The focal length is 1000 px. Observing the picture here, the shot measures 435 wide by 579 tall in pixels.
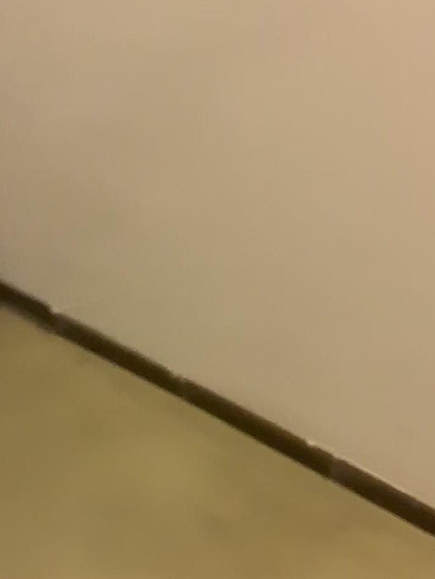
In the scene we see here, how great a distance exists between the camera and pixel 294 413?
1361mm

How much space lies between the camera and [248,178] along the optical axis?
42.0 inches

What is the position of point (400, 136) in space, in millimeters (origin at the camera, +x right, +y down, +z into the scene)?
(161, -134, 909)

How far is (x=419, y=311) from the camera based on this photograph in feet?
3.48

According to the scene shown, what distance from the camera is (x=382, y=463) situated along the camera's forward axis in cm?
133

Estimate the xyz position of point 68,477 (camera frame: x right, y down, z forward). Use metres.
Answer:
(-0.22, 0.27, 1.43)

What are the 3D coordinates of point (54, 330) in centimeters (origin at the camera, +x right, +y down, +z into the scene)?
(-26, 7, 158)

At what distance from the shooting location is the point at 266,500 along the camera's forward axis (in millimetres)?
1389

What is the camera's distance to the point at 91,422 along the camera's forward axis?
4.88ft

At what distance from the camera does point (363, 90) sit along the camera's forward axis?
2.94 ft

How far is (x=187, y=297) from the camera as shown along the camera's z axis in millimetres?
1302

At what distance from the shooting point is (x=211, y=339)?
134 centimetres
